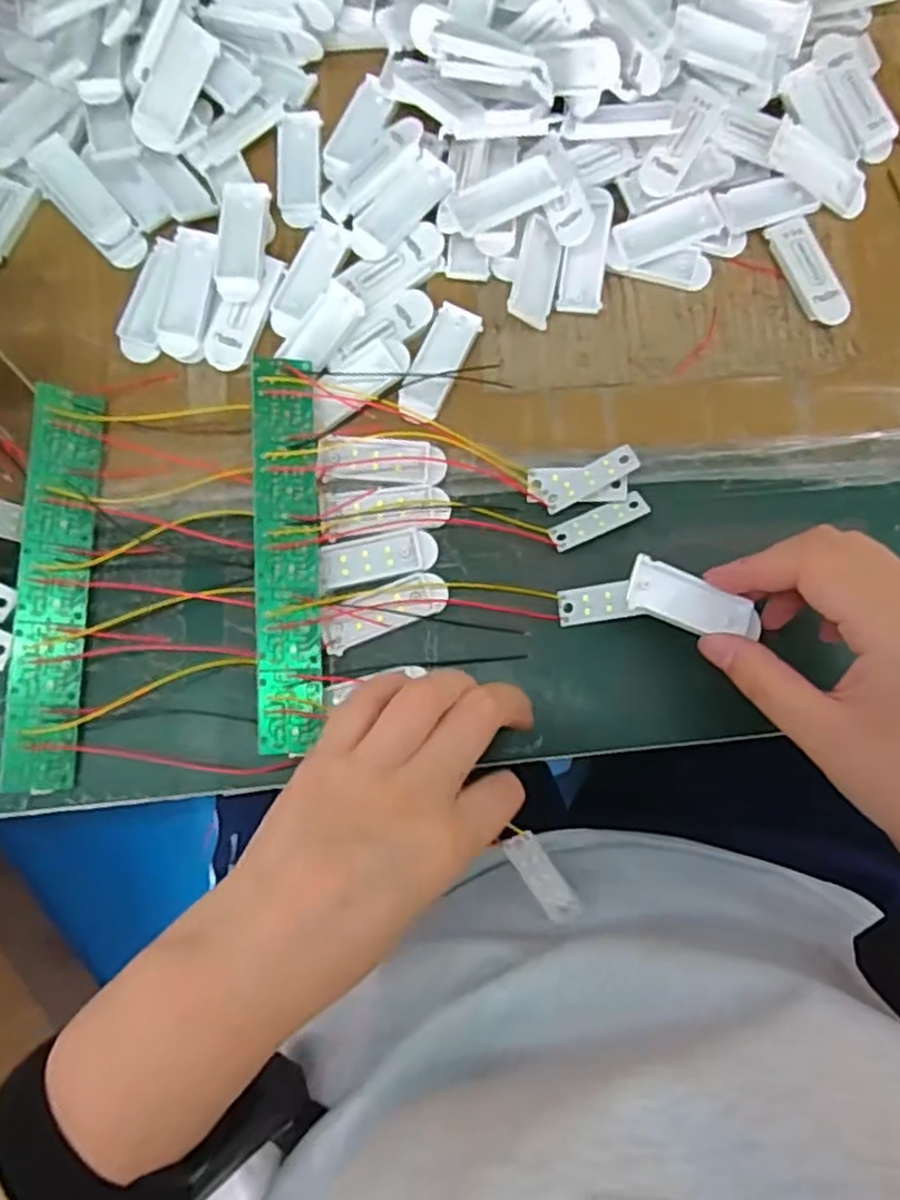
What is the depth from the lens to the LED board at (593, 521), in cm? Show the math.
Edges: (550, 542), (645, 500)
True size parallel to the image plane: about 4.7 cm
Apparent size = sqrt((645 - 550)^2 + (542 - 500)^2) = 104 px
Focal length: about 730 px
Distance = focal length * true size / apparent size = 730 * 4.7 / 104 = 33.0 cm
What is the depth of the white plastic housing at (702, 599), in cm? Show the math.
Edges: (628, 578), (760, 634)
True size parallel to the image plane: about 5.6 cm
Apparent size = sqrt((760 - 628)^2 + (634 - 578)^2) = 143 px
Distance = focal length * true size / apparent size = 730 * 5.6 / 143 = 28.6 cm
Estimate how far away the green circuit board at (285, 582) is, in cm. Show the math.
Edges: (280, 360), (292, 758)
True size parallel to the image plane: about 17.2 cm
Apparent size = sqrt((292 - 280)^2 + (758 - 360)^2) = 398 px
Distance = focal length * true size / apparent size = 730 * 17.2 / 398 = 31.5 cm
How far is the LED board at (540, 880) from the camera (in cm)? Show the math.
Edges: (510, 828), (569, 917)
True size parallel to the image plane: about 4.9 cm
Apparent size = sqrt((569 - 510)^2 + (917 - 828)^2) = 107 px
Distance = focal length * true size / apparent size = 730 * 4.9 / 107 = 33.4 cm
